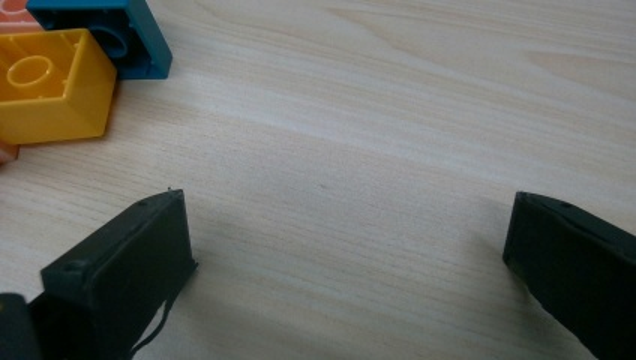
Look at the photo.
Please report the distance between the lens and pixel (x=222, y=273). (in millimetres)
94 mm, roughly.
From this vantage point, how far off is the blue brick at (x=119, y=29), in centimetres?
The depth is 11.1 cm.
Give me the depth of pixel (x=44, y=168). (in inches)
4.4 in.
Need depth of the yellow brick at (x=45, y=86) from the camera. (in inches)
Maybe 3.9 in.
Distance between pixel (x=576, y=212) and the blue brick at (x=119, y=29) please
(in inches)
Somewhere around 5.6 in.
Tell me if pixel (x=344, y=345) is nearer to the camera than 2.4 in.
no
